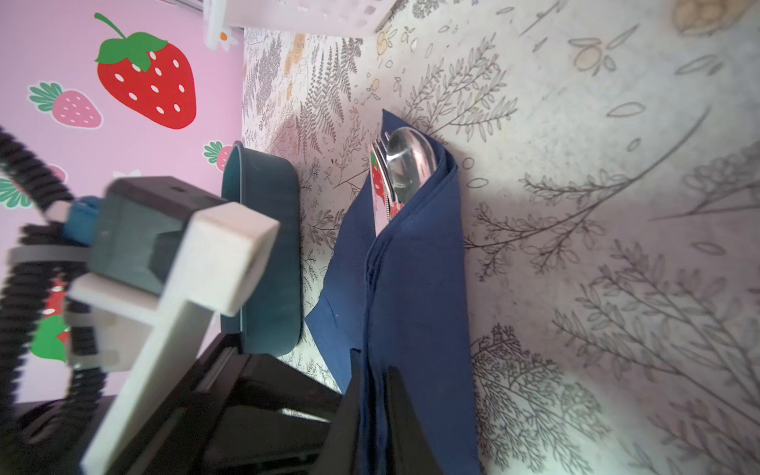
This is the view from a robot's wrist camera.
Compared to the shiny spoon bowl at (410, 165), is the teal tray at (279, 277) more to the left or to the right in this photo?
=> left
If the gripper moves 3 inches forward, will its fingertips overshoot the shiny spoon bowl at (410, 165)?
=> no
Looking at the picture, is the teal tray at (279, 277) down or up from the shiny spoon bowl at (410, 165)? Just say which.
=> down
Hey, can you tell me whether the teal tray at (279, 277) is closer to the camera or farther from it than the shiny spoon bowl at (410, 165)?
=> farther
